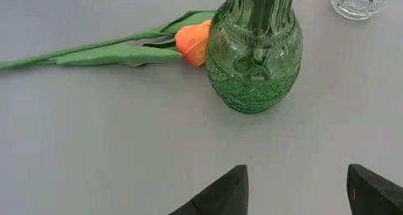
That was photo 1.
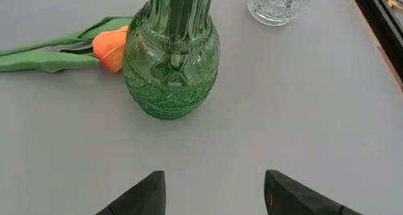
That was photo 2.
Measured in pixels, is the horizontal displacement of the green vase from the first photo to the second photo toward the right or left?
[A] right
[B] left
[B] left
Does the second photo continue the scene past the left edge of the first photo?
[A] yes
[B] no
[B] no
